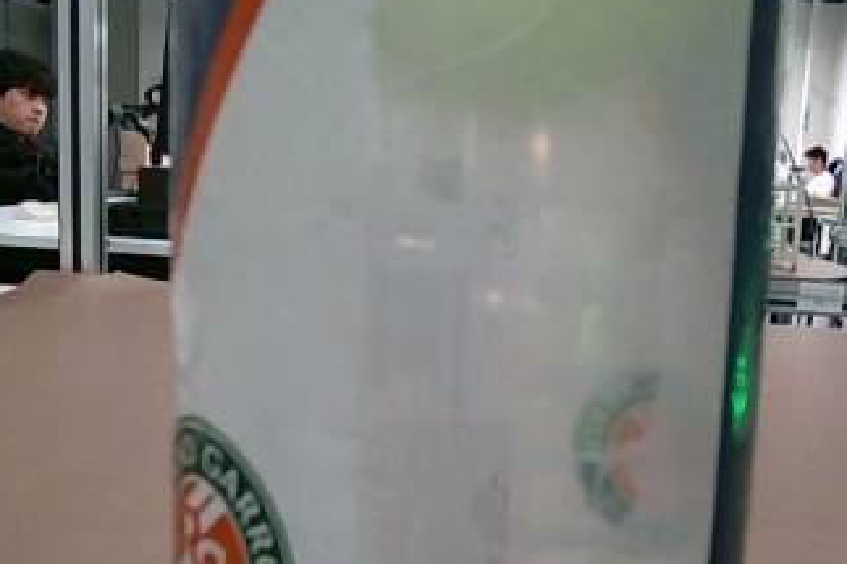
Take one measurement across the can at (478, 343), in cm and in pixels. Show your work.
True size ≈ 6.1 cm
Opposite edges: (174, 343), (761, 343)
Size in the image = 761 - 174 = 587 px
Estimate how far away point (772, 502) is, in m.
0.529
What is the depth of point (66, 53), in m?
1.124
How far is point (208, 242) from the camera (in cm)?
10.0
